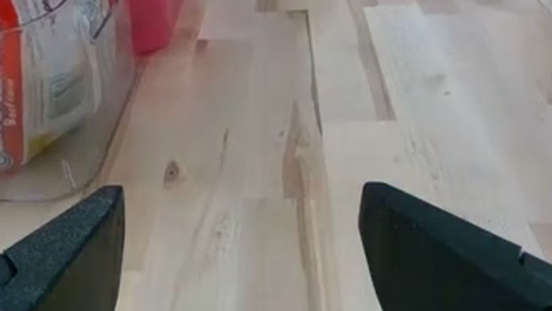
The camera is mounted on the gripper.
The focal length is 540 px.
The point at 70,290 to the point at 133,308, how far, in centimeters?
The distance is about 17.0 centimeters.
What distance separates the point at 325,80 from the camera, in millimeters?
364 millimeters or so.
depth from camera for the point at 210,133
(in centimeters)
32.3 centimeters from the camera.
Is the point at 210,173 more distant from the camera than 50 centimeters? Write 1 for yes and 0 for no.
0
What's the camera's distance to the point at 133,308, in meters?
Maybe 0.231 meters.
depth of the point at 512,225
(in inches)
About 10.6 inches from the camera.
